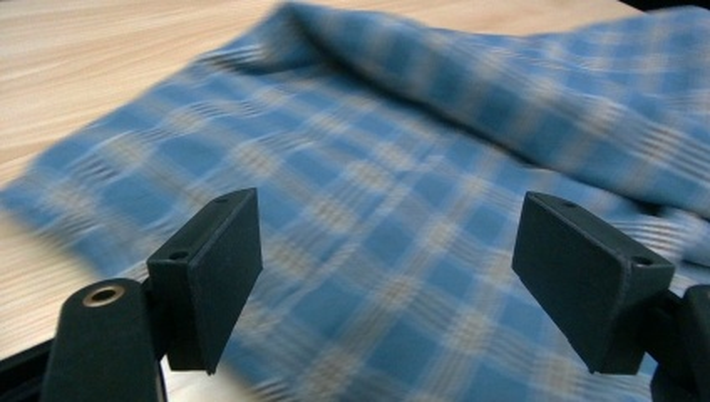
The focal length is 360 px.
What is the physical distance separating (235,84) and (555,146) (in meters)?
0.217

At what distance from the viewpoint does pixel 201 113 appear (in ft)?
0.777

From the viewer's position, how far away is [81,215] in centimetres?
18.0

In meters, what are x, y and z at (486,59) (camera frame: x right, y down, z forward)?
(0.082, -0.089, 0.226)

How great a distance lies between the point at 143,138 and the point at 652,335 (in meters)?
0.245

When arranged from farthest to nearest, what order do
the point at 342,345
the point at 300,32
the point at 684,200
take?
1. the point at 300,32
2. the point at 684,200
3. the point at 342,345

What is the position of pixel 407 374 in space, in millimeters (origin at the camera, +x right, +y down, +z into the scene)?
(21, 70, 146)

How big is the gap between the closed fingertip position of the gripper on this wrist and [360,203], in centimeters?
8.7

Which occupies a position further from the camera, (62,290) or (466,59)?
(466,59)

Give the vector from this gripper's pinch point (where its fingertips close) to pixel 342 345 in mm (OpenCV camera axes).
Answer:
(-15, 53, 37)

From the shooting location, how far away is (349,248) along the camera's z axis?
181 mm

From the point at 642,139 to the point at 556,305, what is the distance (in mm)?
176

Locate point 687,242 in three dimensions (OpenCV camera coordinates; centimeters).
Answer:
(17.9, 2.2, 19.4)

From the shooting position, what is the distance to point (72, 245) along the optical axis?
16.9cm

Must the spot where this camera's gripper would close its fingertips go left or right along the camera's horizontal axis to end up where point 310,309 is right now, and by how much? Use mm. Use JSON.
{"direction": "left", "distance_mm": 29}

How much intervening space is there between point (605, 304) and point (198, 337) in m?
0.081

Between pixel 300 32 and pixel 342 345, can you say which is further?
pixel 300 32

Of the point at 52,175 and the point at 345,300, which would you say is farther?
the point at 52,175

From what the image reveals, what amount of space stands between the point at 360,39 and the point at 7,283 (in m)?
0.231

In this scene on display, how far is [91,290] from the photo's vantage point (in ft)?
0.209

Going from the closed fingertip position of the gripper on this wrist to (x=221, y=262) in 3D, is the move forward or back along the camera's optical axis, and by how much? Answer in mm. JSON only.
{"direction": "back", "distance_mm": 36}

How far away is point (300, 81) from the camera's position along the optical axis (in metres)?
0.269

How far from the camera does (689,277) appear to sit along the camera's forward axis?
185 mm

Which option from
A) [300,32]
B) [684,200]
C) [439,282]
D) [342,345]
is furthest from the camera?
[300,32]

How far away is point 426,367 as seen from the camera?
0.487ft

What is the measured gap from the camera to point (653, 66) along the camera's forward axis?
31.7cm
